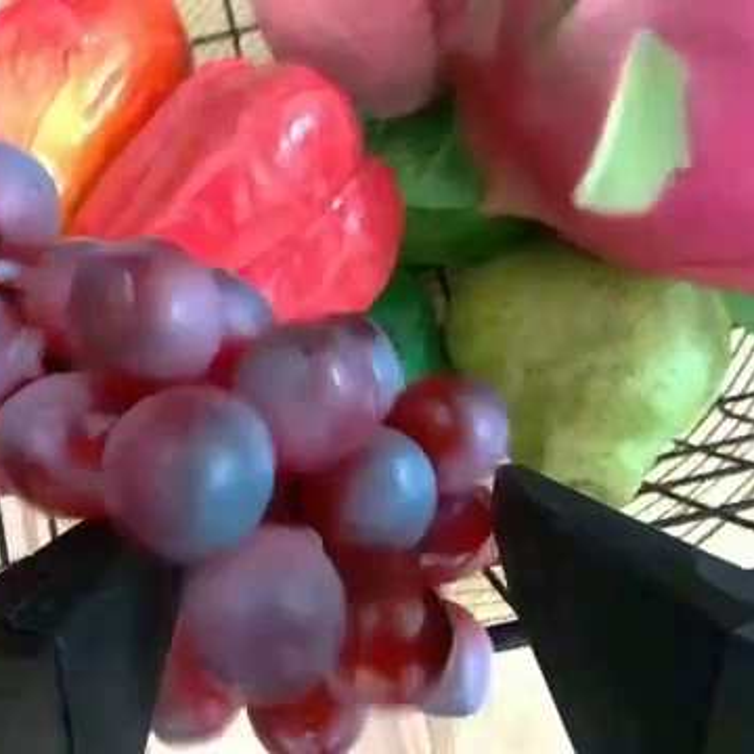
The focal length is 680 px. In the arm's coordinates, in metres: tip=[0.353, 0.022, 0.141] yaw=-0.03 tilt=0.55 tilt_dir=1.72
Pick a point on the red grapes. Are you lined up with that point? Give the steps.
Red grapes: pixel (210, 493)
Going straight down, the gripper lands at: (359, 498)
Gap right in the image ≈ -0.014 m
Gap up in the image ≈ -0.001 m
Image right, in the arm's axes = (cos(yaw), sin(yaw)) = (cos(-0.03), sin(-0.03)) = (1.000, -0.030)
Image up, in the arm's axes = (-sin(yaw), cos(yaw)) = (0.030, 1.000)
Move = gap right × image right + gap up × image up = -0.014 × (1.000, -0.030) + (-0.001) × (0.030, 1.000) = (-0.014, -0.001) m
Goal = tip + move = (0.353, 0.022) + (-0.014, -0.001) = (0.339, 0.021) m
Distance to move = √((-0.014)² + (-0.001)²) = 0.014 m
Lined up (within 0.02 m)? 0.014 < 0.02, so yes
